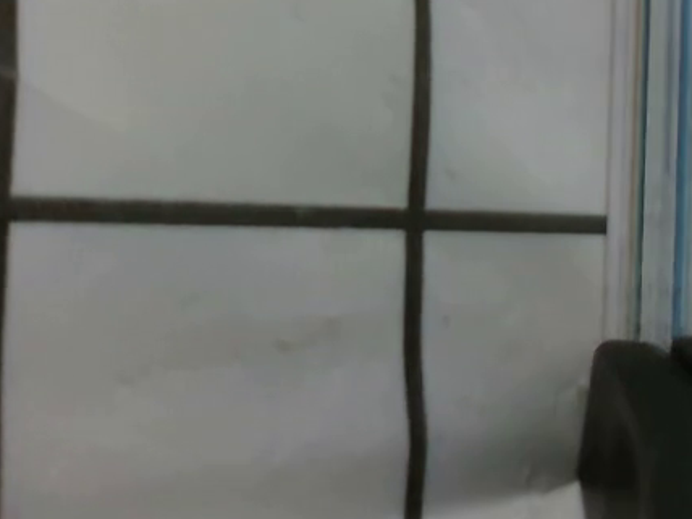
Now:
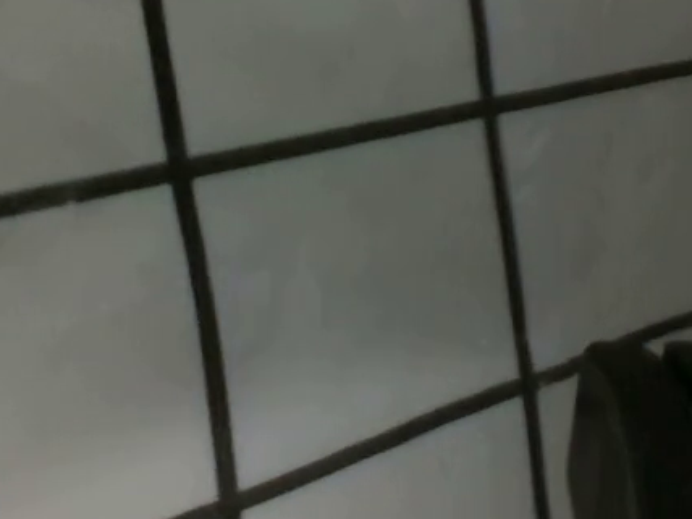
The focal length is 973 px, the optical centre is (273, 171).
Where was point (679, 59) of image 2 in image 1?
out of view
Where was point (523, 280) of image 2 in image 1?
hidden
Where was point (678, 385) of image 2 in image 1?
on the gripper
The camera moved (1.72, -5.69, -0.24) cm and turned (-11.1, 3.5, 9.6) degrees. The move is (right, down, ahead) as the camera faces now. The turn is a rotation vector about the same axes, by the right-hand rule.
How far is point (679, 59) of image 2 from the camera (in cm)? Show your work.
In image 1: out of view, so can't triangulate
Estimated depth ≈ 47.5 cm
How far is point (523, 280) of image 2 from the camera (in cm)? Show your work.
In image 1: hidden, so can't triangulate
Estimated depth ≈ 42.9 cm
